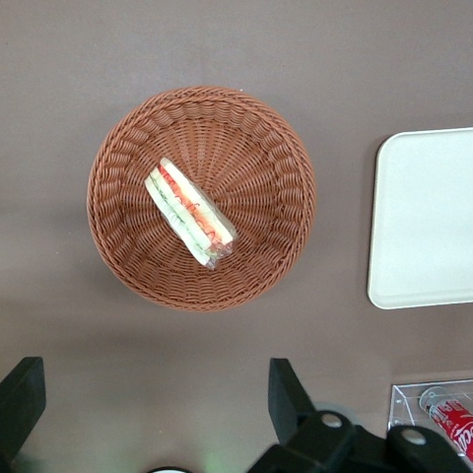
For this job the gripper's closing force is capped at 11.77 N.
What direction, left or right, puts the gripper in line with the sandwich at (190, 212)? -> Right
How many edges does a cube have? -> Twelve edges.
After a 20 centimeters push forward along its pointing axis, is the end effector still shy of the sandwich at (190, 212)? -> Yes
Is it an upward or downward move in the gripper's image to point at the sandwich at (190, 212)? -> Up
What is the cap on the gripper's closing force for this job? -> The closing force is capped at 11.77 N.
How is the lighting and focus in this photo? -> Soft, even light and fairly sharp focus.
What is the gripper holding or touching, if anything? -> The gripper doesn't appear to be holding or touching anything.
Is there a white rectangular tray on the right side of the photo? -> Yes, there is.
